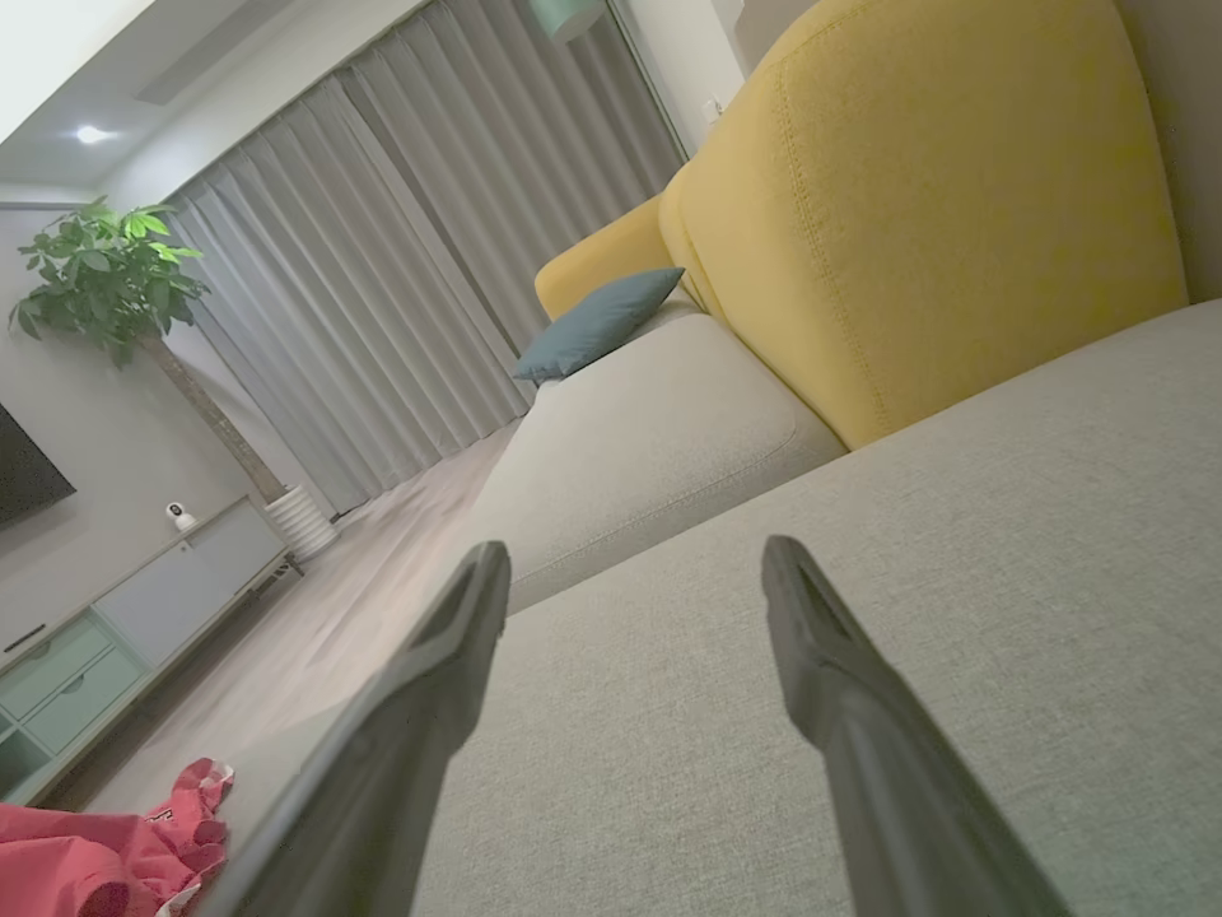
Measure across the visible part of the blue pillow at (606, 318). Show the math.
Actual span ~ 54.3 cm
Edge pixels: (525, 379), (674, 268)
Apparent span = sqrt((674 - 525)**2 + (379 - 268)**2) = 186 px
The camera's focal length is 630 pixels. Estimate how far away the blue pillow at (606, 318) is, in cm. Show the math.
Depth = focal length * actual span / apparent span = 630 * 54.3 / 186 = 183.9 cm
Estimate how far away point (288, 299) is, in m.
3.757
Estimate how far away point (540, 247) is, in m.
3.637
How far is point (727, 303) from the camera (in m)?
1.302
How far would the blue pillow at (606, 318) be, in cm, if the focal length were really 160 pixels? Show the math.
Depth = focal length * actual span / apparent span = 160 * 54.3 / 186 = 46.7 cm
